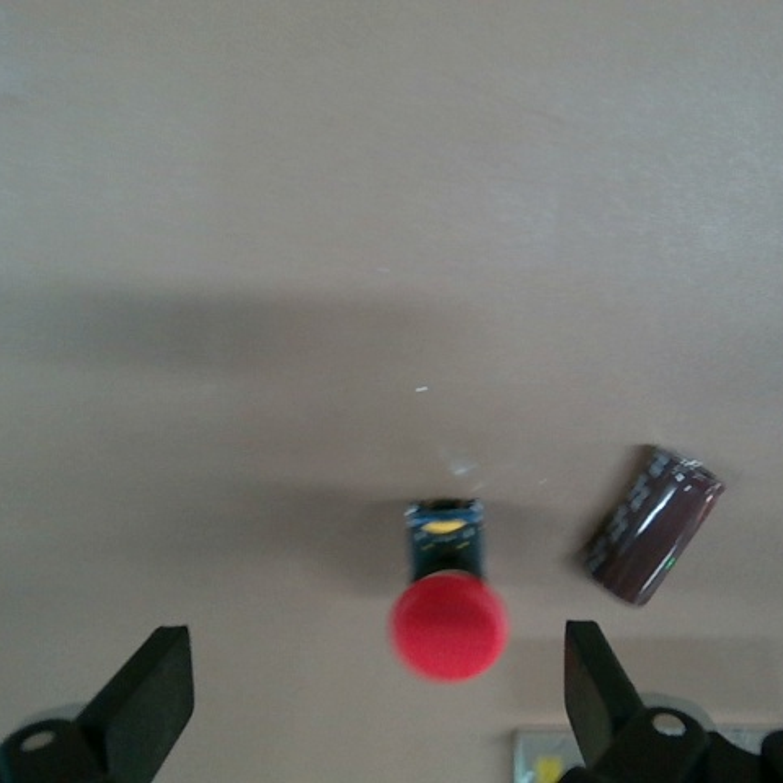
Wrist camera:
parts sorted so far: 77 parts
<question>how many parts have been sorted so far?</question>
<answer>77 parts</answer>
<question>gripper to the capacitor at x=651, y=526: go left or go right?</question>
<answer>Right.</answer>
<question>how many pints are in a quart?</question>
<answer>two pints</answer>
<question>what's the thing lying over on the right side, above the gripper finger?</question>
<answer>it's a dark brown cylinder that looks like a capacitor.</answer>
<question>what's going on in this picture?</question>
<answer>a gripper is over a plain beige surface with a few small parts on it, including one with a round red cap and a dark shiny cylinder.</answer>
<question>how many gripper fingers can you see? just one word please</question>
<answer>two</answer>
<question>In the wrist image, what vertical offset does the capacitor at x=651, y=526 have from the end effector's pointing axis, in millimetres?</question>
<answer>Up: 4 millimetres.</answer>
